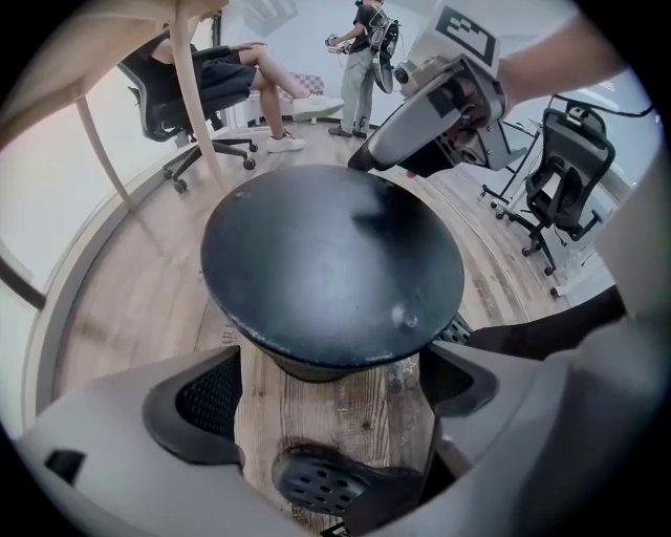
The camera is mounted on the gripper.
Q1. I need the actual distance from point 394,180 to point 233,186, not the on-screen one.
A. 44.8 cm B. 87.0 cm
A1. B.

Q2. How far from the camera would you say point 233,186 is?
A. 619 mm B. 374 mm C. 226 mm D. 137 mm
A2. A.

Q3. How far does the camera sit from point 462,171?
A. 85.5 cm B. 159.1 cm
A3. B.

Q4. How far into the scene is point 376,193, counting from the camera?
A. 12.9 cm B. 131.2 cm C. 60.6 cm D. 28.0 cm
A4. A.

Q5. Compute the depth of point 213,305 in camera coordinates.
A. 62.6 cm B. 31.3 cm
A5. B.

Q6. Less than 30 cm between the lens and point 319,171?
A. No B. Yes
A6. B.

